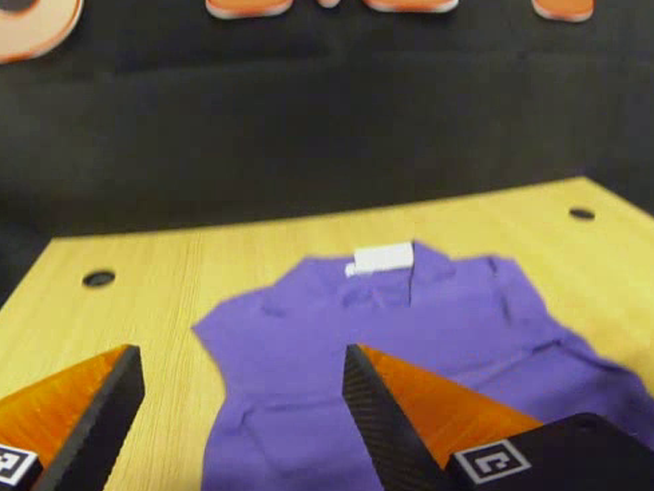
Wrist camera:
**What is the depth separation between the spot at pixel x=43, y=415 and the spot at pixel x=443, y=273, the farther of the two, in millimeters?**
499

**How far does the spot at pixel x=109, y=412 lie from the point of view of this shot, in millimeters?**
104

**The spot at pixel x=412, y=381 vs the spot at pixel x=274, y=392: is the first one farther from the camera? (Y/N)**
N

